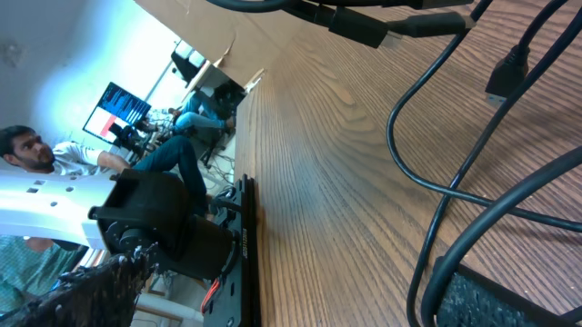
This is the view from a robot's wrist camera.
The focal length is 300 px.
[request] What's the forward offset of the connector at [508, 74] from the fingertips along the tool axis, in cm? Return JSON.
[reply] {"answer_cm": 11.0}
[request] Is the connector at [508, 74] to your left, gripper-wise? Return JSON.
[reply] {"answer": false}
